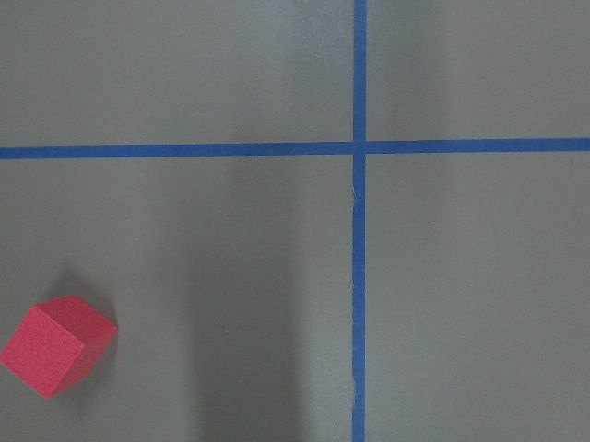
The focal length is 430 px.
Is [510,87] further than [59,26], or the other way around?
[59,26]

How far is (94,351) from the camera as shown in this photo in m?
0.334

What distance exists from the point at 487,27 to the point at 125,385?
0.409 metres

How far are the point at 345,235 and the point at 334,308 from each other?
0.059 meters

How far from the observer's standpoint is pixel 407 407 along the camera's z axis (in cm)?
33.6

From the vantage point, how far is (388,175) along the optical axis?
33.6 cm

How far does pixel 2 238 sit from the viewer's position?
363 mm

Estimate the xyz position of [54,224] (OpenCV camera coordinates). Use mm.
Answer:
(-203, 4, 359)

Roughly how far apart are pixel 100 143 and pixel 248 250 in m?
0.154

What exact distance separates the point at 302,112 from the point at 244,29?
0.083 meters

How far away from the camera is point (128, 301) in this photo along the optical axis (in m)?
0.354

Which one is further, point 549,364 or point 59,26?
point 59,26

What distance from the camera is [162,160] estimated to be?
0.351 metres

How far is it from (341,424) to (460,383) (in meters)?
0.099

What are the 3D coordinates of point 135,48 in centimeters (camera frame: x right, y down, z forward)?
(-13.3, -14.2, 35.2)

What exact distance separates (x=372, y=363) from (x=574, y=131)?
23.7 centimetres

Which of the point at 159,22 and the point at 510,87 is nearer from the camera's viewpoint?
the point at 510,87

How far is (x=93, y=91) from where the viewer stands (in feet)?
1.165

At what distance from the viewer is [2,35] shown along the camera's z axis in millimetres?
362

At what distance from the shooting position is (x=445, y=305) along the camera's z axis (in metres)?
0.333

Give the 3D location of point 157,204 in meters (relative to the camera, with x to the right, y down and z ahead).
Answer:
(-0.114, -0.012, 0.351)
